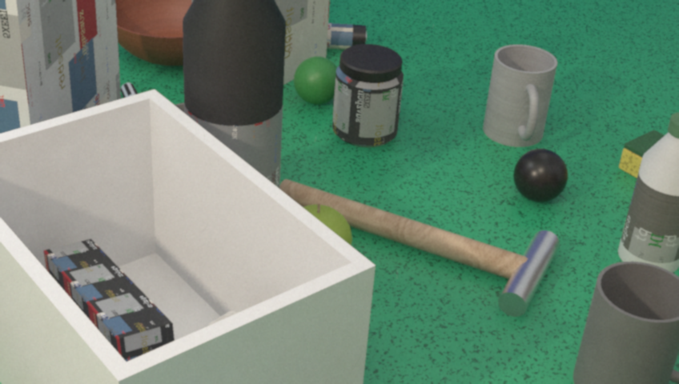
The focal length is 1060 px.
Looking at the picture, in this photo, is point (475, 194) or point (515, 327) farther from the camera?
point (475, 194)

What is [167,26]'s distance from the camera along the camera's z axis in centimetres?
139.4

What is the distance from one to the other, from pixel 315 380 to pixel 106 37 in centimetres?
49.9

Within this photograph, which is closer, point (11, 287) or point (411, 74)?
point (11, 287)

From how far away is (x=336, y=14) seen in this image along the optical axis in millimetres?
1486

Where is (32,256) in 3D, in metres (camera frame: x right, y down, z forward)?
(-0.209, 0.044, 0.721)

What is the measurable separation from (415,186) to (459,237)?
129 mm

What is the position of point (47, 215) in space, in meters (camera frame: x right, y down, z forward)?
(-0.249, 0.020, 0.903)

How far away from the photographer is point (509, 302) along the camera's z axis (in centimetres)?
95.9

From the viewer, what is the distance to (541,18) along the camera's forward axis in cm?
152.3

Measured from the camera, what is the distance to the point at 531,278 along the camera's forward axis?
974 millimetres

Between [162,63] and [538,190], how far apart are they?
49.6cm

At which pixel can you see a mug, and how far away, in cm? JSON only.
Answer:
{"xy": [519, 95], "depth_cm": 118.1}

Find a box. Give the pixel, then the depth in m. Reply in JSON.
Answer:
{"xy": [109, 298], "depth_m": 0.799}

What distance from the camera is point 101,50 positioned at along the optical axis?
1085 millimetres

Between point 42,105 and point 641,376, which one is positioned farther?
point 42,105

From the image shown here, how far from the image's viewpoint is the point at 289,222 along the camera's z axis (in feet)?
2.59

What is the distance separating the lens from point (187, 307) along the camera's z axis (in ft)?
3.09

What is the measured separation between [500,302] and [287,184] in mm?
253
